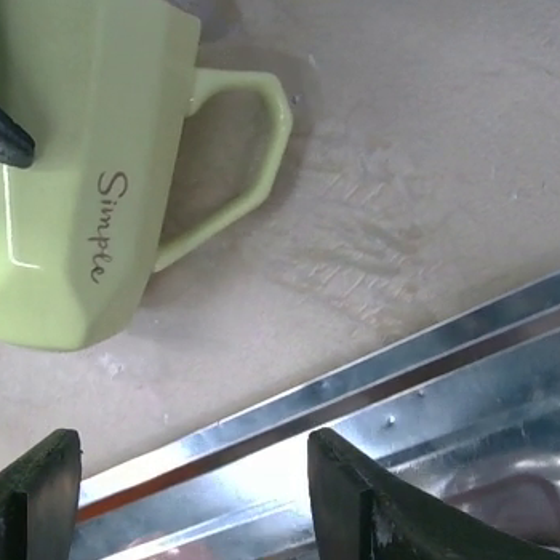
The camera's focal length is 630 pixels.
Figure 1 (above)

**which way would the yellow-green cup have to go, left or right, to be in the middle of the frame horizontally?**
right

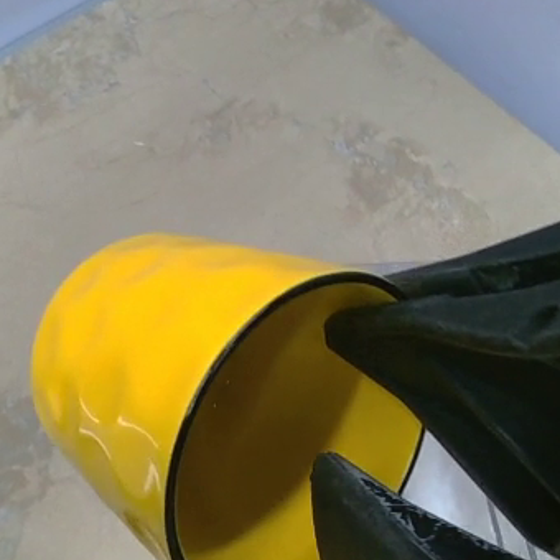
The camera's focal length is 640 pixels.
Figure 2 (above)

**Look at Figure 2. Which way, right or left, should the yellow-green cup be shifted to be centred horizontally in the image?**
right

